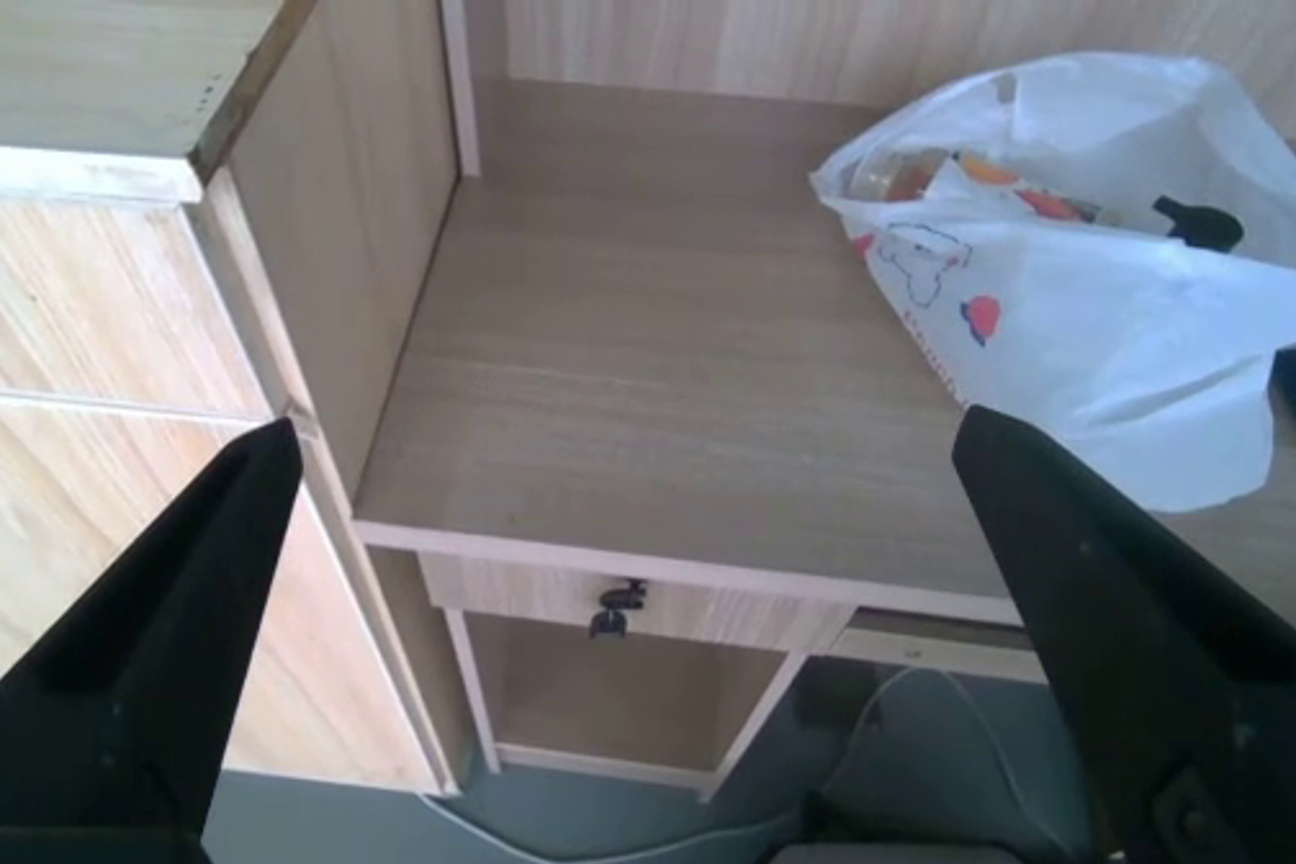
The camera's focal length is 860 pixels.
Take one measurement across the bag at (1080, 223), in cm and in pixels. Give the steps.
True size ≈ 29.2 cm
Edges: (948, 86), (1272, 423)
Apparent size = √((1272 − 948)² + (423 − 86)²) = 467 px
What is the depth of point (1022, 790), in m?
1.08
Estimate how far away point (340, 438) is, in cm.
46.5
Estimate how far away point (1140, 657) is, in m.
0.09
